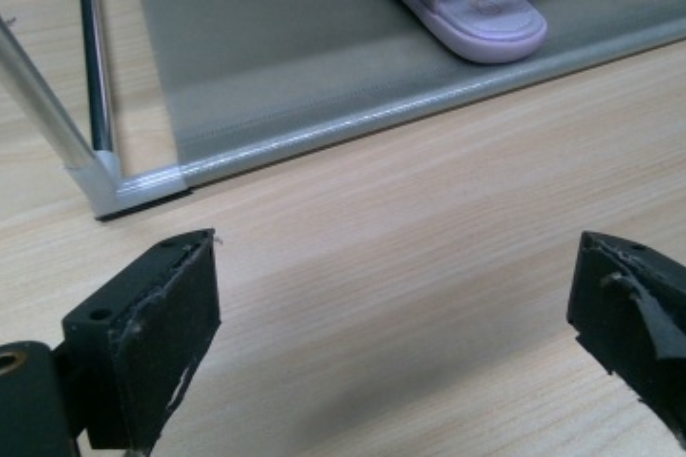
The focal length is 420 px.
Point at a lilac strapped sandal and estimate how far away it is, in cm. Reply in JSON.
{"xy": [492, 31], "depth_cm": 19.9}
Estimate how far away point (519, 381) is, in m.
0.13
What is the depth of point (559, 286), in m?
0.15
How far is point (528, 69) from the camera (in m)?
0.20
